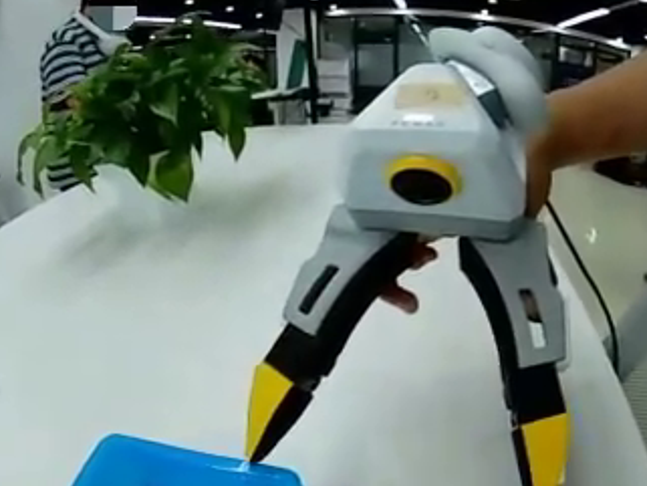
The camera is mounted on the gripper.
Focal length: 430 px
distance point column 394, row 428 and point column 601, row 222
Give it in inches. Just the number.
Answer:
138.8
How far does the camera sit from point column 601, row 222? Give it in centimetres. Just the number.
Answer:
298.7
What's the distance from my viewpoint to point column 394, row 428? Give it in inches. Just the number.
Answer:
10.7
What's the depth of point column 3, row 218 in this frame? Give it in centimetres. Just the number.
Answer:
228.3
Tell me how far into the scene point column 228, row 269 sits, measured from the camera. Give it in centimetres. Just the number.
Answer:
52.0
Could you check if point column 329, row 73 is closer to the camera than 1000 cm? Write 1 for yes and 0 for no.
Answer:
1
